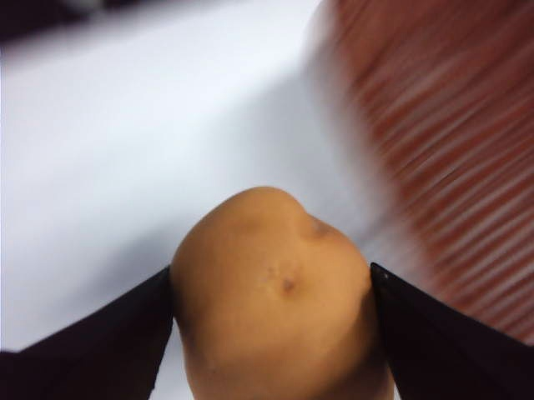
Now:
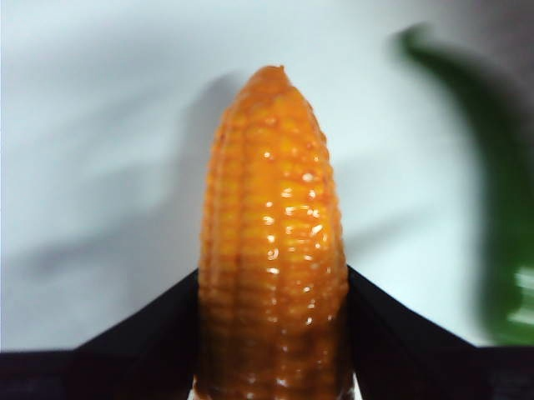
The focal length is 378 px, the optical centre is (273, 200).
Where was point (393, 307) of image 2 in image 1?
on the gripper
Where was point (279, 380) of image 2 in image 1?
out of view
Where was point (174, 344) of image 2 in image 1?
on the gripper
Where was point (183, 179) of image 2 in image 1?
out of view
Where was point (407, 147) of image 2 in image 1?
out of view
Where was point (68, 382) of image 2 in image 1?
on the gripper
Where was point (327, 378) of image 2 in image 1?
moved
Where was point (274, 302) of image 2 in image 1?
out of view
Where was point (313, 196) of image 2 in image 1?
out of view
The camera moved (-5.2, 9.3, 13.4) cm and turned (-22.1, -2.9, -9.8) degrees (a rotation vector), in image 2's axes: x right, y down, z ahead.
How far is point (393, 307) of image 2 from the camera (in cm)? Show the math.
Match in image 1: it moves with the camera, so can't triangulate
Depth ≈ 9.8 cm
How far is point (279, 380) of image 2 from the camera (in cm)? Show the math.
Match in image 1: out of view, so can't triangulate
Depth ≈ 8.9 cm
